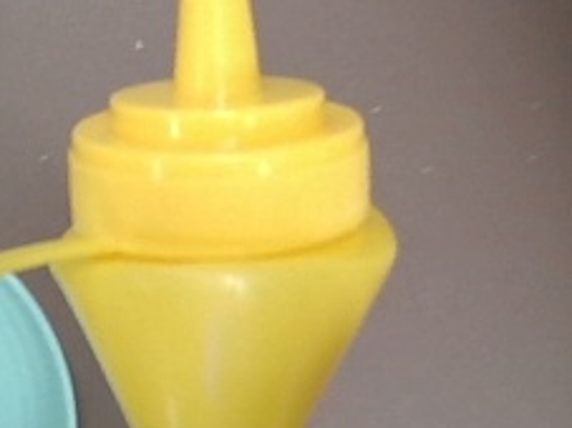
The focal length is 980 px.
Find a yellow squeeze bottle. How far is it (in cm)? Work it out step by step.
Position in the image: (230, 285)
Opposite edges: (93, 346), (390, 259)
Apparent span = sqrt((390 - 93)^2 + (346 - 259)^2) = 309 px
Actual span: about 3.8 cm
Depth = focal length * actual span / apparent span = 980 * 3.8 / 309 = 12.1 cm
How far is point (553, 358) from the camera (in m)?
0.47
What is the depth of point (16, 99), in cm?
40.2
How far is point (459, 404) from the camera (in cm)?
45.8
